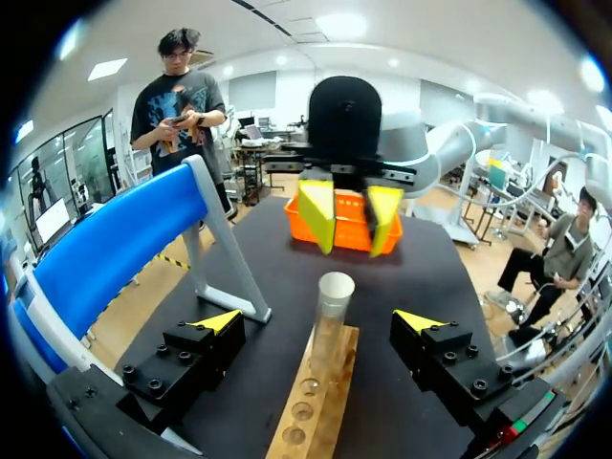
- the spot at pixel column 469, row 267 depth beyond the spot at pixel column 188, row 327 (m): 1.52
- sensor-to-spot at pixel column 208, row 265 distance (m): 0.44
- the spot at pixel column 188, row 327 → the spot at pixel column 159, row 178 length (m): 0.17
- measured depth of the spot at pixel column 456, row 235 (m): 1.86
